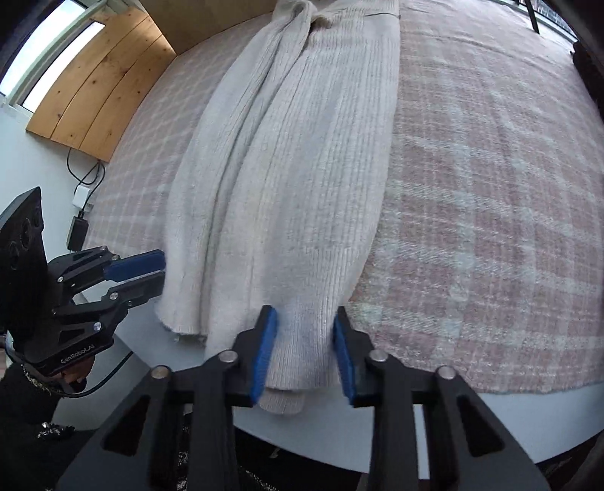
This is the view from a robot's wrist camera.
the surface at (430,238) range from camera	15cm
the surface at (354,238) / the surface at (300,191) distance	5cm
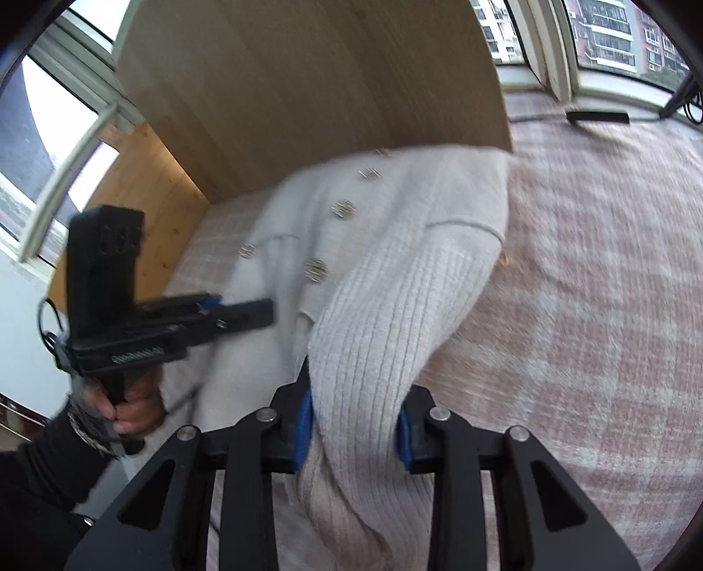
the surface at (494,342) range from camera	16cm
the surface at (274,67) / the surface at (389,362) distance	38cm
